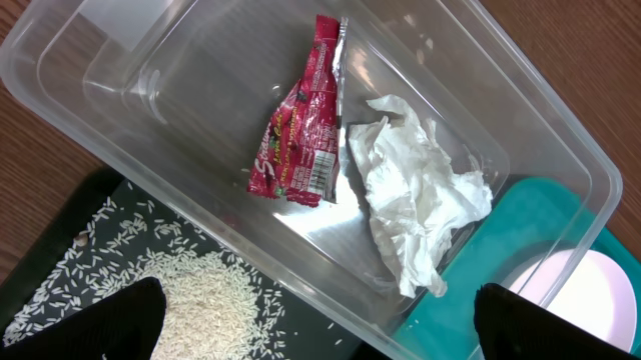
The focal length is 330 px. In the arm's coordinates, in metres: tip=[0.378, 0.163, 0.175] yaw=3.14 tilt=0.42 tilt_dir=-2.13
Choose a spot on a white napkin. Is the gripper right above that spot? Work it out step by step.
White napkin: pixel (416, 204)
Where the gripper would land: (273, 199)
Gap right in the picture ≈ 0.109 m
Gap up in the picture ≈ -0.002 m
Picture right, in the arm's axes = (cos(yaw), sin(yaw)) = (cos(3.14), sin(3.14)) = (-1.000, 0.002)
Picture up, in the arm's axes = (-sin(yaw), cos(yaw)) = (-0.002, -1.000)
Move = gap right × picture right + gap up × picture up = 0.109 × (-1.000, 0.002) + (-0.002) × (-0.002, -1.000) = (-0.109, 0.002) m
New position = tip + move = (0.378, 0.163) + (-0.109, 0.002) = (0.269, 0.165) m
Length of the move = √((-0.109)² + 0.002²) = 0.109 m
Lined up (within 0.02 m)? 0.109 ≥ 0.02, so no
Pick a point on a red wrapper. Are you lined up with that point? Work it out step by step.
Red wrapper: pixel (298, 140)
Where the gripper would land: (273, 199)
Gap right in the picture ≈ 0.018 m
Gap up in the picture ≈ 0.048 m
Picture right, in the arm's axes = (cos(yaw), sin(yaw)) = (cos(3.14), sin(3.14)) = (-1.000, 0.002)
Picture up, in the arm's axes = (-sin(yaw), cos(yaw)) = (-0.002, -1.000)
Move = gap right × picture right + gap up × picture up = 0.018 × (-1.000, 0.002) + 0.048 × (-0.002, -1.000) = (-0.018, -0.048) m
New position = tip + move = (0.378, 0.163) + (-0.018, -0.048) = (0.360, 0.115) m
Length of the move = √((-0.018)² + (-0.048)²) = 0.051 m
Lined up (within 0.02 m)? 0.051 ≥ 0.02, so no
